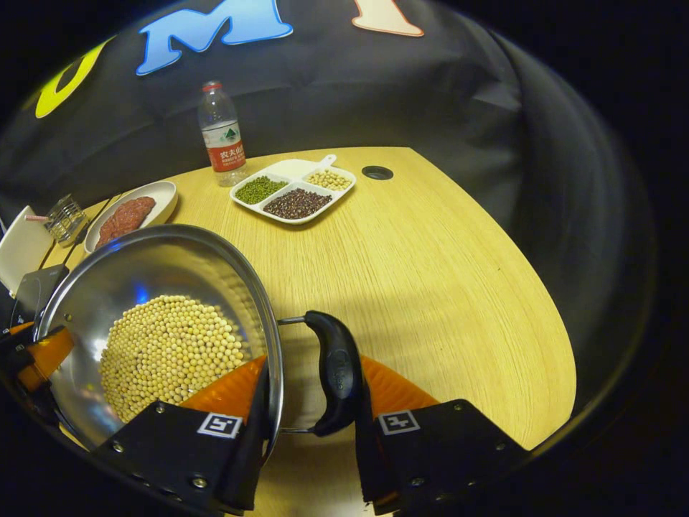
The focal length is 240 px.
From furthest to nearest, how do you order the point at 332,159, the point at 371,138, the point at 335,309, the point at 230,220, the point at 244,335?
the point at 371,138 → the point at 332,159 → the point at 230,220 → the point at 335,309 → the point at 244,335

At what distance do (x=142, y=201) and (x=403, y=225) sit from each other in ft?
1.455

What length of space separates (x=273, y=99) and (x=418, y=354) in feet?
1.708

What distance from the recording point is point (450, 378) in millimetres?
152

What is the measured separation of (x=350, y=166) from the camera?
395 millimetres

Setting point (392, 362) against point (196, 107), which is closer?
point (392, 362)

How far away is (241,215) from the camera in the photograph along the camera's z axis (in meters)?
0.295

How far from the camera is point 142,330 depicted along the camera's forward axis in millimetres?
150

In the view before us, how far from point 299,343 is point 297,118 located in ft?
1.537

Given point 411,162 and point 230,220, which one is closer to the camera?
point 230,220

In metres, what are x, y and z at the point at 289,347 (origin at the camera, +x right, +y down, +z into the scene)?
(-0.043, 0.083, 0.172)

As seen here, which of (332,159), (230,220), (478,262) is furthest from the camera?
(332,159)

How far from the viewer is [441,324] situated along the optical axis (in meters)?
0.190

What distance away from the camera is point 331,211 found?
0.979 feet

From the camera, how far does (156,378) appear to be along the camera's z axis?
122 mm

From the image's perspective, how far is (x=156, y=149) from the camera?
13.24 inches

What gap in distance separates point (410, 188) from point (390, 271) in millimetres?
194

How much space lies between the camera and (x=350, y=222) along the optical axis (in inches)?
11.15

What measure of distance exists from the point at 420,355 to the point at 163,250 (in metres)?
0.253

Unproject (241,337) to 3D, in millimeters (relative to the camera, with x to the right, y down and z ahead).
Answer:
(-82, 74, 164)

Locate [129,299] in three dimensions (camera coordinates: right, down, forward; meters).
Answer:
(-0.230, 0.050, 0.164)

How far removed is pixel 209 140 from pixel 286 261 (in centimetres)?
26.9
